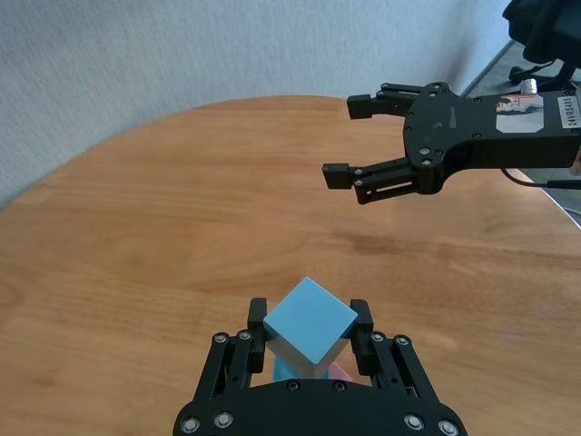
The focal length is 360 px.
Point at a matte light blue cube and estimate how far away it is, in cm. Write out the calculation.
Position in the image: (307, 326)
Endpoints: (283, 359), (335, 297)
Apparent size = √((335 - 283)² + (359 - 297)²) = 81 px
Physical size ≈ 3.8 cm
Distance from the camera = focal length × physical size / apparent size = 360 × 3.8 / 81 = 16.9 cm
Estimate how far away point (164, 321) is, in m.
0.284
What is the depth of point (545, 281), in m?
0.271
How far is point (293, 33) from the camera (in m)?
0.649
